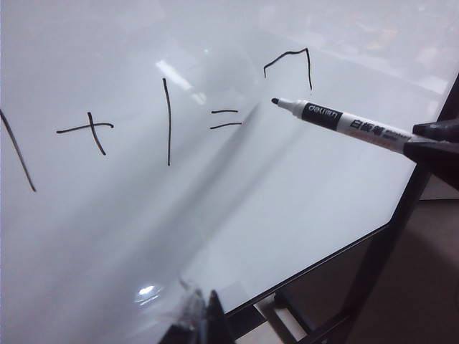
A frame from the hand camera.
How far to the left or right of where the gripper is pointing is the marker pen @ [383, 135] (millimeters)?
right: 107
Should the jaws be shifted right to match up with the whiteboard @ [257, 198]? Write 1 for yes and 0 for no.
1
From where this photo was taken, how far away is the marker pen (millimeters)?
219
How much does the wrist need to advance for the fingertips to be even with the whiteboard (millimeters)?
224
